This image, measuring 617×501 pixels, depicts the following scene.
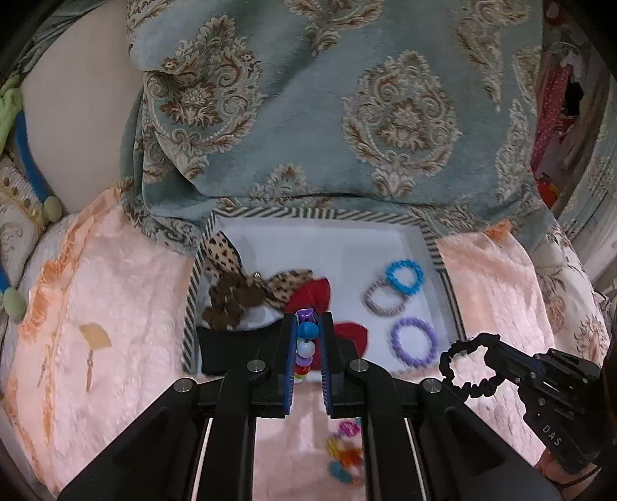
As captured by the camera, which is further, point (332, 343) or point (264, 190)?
point (264, 190)

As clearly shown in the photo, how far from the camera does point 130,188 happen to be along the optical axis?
0.299 m

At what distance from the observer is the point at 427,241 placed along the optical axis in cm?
34.0

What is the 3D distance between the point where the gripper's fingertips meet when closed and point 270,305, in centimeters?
15.7

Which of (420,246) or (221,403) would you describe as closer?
(221,403)

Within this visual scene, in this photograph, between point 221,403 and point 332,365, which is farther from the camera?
point 332,365

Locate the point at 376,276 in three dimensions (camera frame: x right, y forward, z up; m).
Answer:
(0.094, 0.319, -0.025)

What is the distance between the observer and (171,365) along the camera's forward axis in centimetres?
21.0

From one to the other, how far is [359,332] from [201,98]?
1.249 ft

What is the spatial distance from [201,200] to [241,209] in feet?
0.282

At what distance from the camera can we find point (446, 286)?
0.290 m

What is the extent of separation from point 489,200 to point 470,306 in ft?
0.868

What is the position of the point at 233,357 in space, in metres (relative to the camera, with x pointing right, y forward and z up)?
(-0.076, 0.216, -0.100)

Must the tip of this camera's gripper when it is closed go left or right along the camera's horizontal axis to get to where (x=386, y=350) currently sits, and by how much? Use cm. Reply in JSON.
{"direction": "right", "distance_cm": 9.4}

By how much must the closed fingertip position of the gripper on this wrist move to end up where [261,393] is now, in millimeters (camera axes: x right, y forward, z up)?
(-15, -66, -8)

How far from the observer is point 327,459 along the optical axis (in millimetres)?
178

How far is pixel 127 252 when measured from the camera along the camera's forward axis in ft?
1.001

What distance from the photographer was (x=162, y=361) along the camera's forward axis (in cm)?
20.9

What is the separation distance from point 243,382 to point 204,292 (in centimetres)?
22.7

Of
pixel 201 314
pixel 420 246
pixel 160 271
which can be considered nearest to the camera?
pixel 201 314

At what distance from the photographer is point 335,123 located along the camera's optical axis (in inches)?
11.93

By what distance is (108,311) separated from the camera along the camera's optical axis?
24.2cm

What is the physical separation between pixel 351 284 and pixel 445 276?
139mm

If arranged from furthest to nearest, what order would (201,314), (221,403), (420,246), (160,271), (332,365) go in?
(420,246), (160,271), (201,314), (332,365), (221,403)

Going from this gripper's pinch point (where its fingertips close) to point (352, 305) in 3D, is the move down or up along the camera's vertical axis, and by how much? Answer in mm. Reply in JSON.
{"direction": "down", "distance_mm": 25}

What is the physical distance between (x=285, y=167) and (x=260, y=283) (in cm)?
17.9

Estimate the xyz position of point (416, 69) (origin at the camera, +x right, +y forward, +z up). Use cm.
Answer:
(17.3, 26.1, 30.3)
